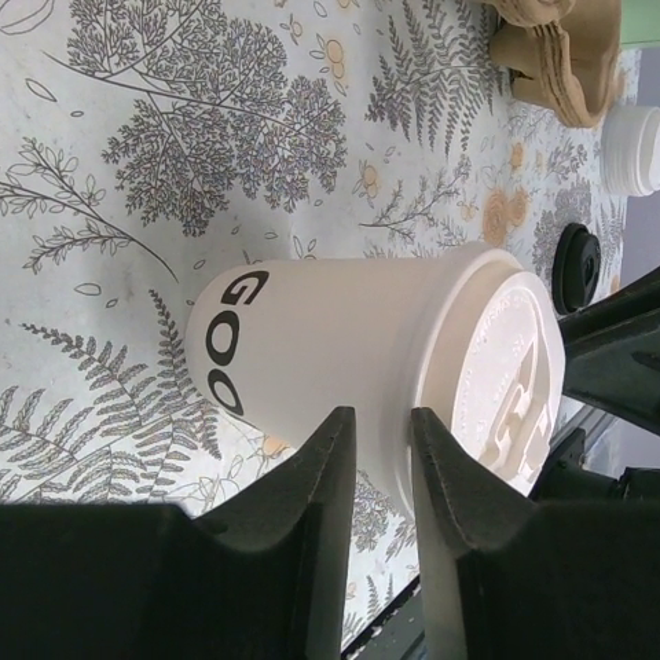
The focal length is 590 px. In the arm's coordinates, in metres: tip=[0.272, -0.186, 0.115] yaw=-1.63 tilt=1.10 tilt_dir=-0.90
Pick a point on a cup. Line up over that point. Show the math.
Cup: pixel (380, 336)
Spot straight below the gripper: (137, 349)
Offset right in the picture ~ 0.012 m
Offset up in the picture ~ 0.015 m
Picture right, in the arm's axes = (cos(yaw), sin(yaw)) = (cos(-1.63), sin(-1.63)) = (-0.059, -0.998)
Picture up, in the arm's axes = (-sin(yaw), cos(yaw)) = (0.998, -0.059)
Move = offset right * picture right + offset up * picture up = 0.012 * (-0.059, -0.998) + 0.015 * (0.998, -0.059) = (0.014, -0.013) m
New position = tip + move = (0.272, -0.186) + (0.014, -0.013) = (0.286, -0.199) m
Length of the move = sqrt(0.014**2 + (-0.013)**2) = 0.019 m
Lined up before the move (within 0.02 m)? 0.019 < 0.02, so yes
